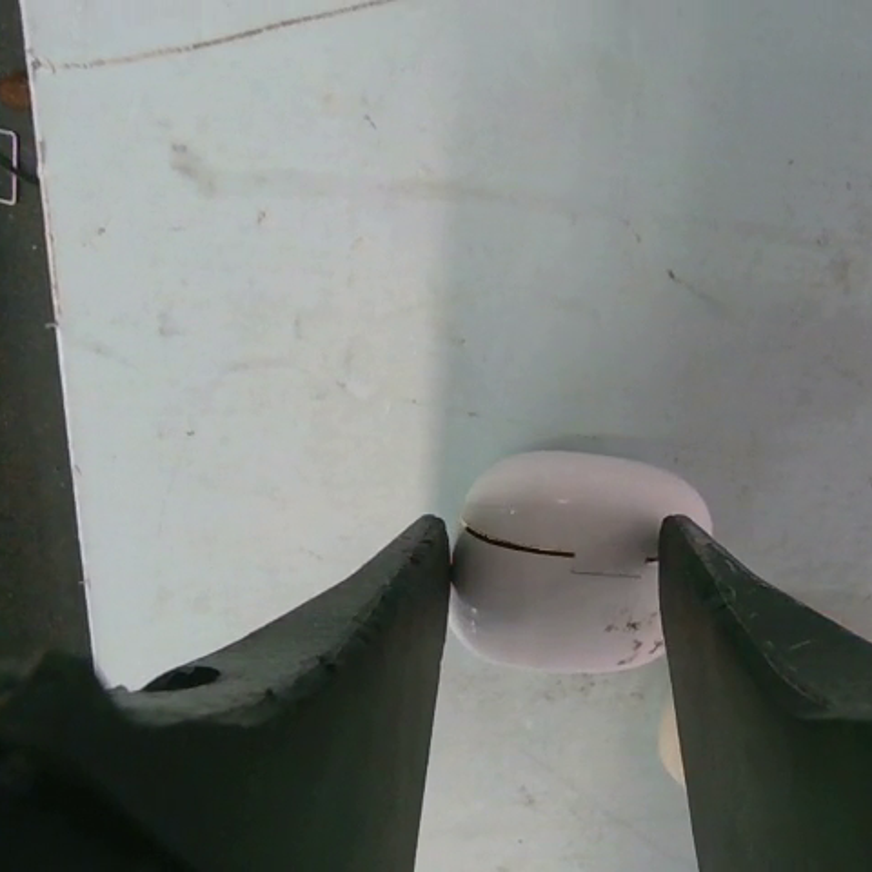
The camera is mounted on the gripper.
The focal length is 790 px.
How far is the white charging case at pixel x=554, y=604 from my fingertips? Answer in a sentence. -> Distance from the claw tips to the white charging case at pixel x=554, y=604 is estimated at 0.014 m.
